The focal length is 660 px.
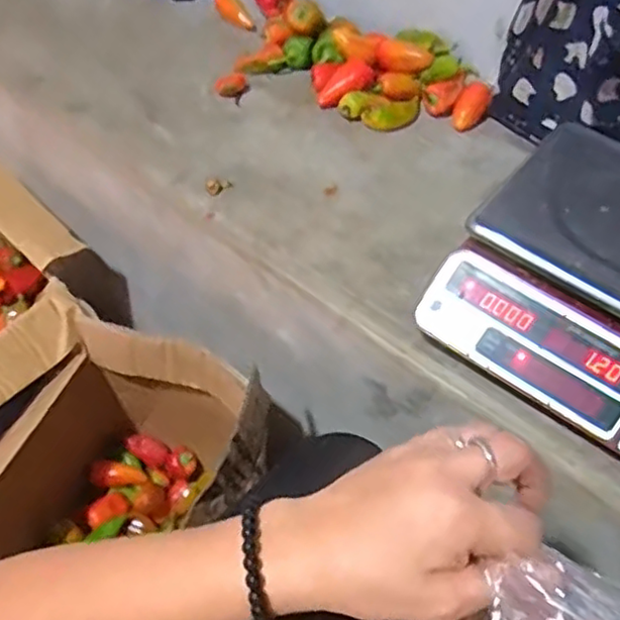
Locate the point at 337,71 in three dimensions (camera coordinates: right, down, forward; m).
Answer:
(0.038, -0.324, 0.890)

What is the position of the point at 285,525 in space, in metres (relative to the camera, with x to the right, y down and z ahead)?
(-0.012, 0.103, 0.312)

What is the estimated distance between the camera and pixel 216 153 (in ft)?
2.64

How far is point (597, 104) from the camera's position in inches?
30.35

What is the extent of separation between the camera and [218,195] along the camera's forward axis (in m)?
0.77

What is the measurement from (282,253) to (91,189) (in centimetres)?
34.4

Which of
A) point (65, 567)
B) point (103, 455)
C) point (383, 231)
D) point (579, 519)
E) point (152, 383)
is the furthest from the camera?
point (103, 455)

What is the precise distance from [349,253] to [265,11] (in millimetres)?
488

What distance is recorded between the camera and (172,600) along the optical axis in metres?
0.31

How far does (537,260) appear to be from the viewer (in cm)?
60.0

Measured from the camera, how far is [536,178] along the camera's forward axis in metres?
0.66

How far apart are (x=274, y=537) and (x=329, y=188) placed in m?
0.55

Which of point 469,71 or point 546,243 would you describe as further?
point 469,71

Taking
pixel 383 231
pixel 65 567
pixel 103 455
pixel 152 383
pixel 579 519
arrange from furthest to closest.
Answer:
pixel 103 455
pixel 152 383
pixel 383 231
pixel 579 519
pixel 65 567

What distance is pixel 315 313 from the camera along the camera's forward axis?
28.25 inches

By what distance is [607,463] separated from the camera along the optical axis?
57.6 cm

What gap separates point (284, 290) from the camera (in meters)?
0.72

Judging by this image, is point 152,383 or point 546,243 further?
point 152,383

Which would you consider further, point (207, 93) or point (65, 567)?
point (207, 93)

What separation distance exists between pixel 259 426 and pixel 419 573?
0.41 m

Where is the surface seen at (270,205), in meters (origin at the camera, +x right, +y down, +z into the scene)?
(-0.047, -0.123, 0.769)

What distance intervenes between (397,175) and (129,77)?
40.2cm

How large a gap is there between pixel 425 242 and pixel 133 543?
514 mm
